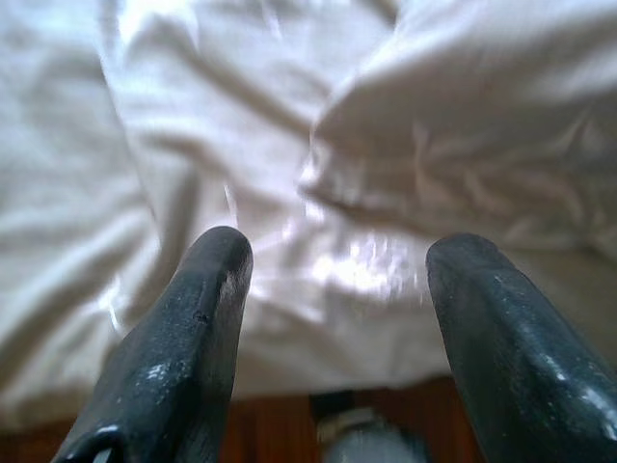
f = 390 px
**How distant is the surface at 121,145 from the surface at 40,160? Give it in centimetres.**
Roughly 6.0 centimetres.

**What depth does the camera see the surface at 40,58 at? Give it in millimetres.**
It's about 273 millimetres away.

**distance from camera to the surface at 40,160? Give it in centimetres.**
Maybe 26.7 centimetres.

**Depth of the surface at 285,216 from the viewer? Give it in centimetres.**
The camera is 25.6 centimetres from the surface at 285,216.

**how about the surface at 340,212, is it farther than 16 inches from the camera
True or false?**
False.

